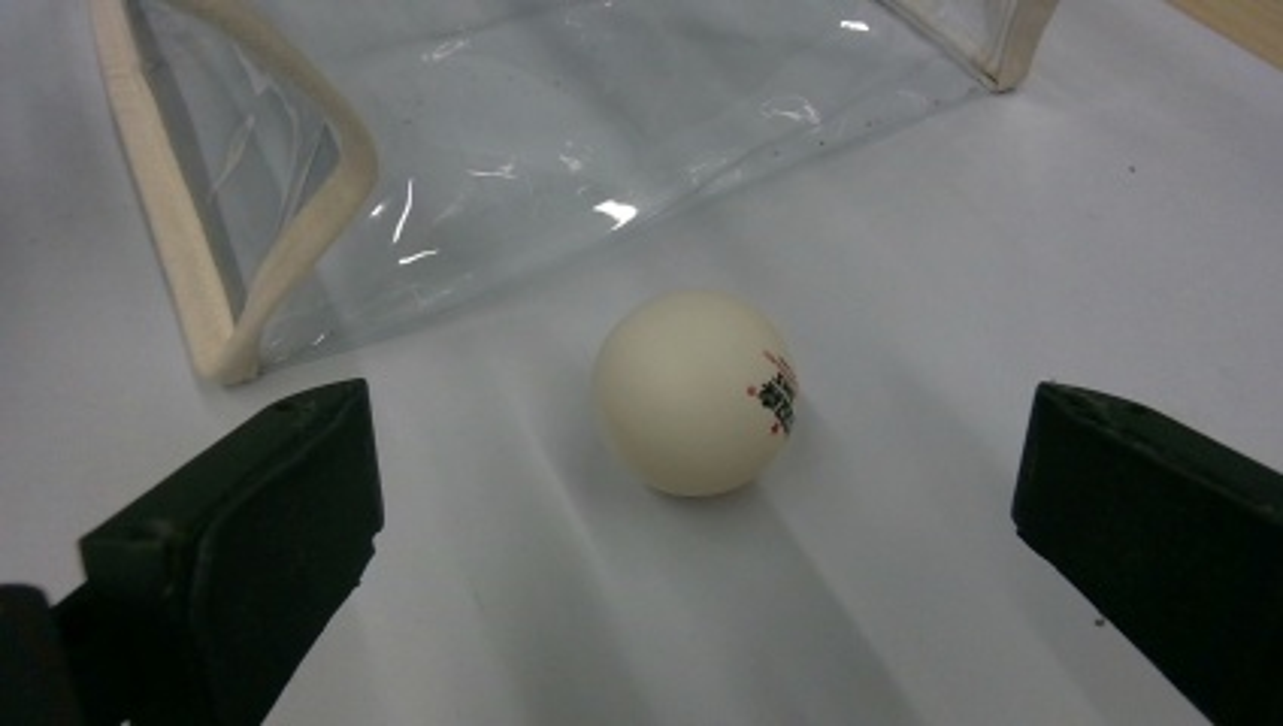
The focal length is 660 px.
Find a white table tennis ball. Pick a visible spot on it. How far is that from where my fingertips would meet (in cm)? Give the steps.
Where the fingertips would meet: at (692, 400), depth ≈ 11.2 cm
White table tennis ball: at (694, 394), depth ≈ 11.2 cm
Forward = object depth - fingertip depth = 11.2 - 11.2 = 0.0 cm
Right of the fingertips ≈ 0.0 cm
Down from the fingertips ≈ -0.1 cm
Total distance = √(forward² + right² + down²) = √(0.0² + 0.0² + (-0.1)²) = 0.1 cm
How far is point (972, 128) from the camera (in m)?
0.201
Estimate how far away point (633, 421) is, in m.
0.119
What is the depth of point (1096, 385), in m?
0.153
